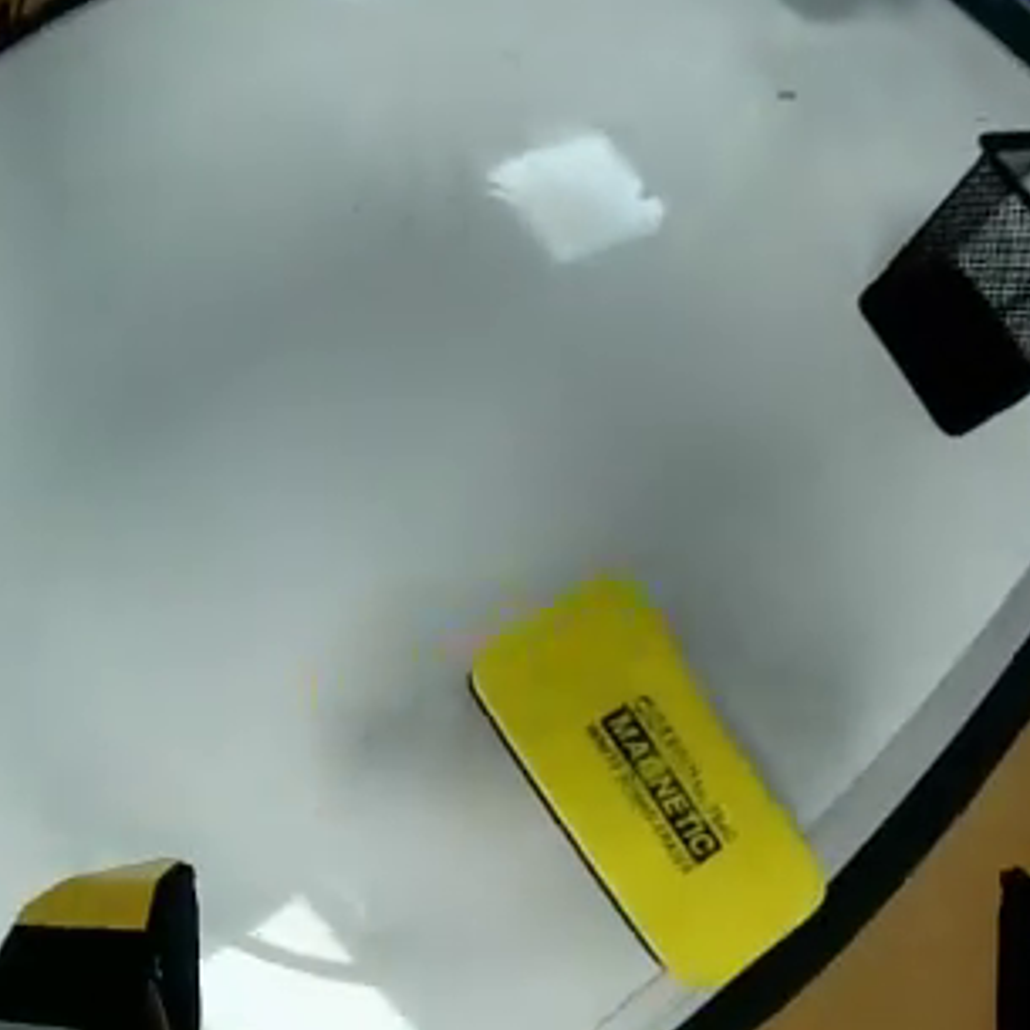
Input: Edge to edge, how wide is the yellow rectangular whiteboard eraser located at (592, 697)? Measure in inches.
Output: 2.0 in
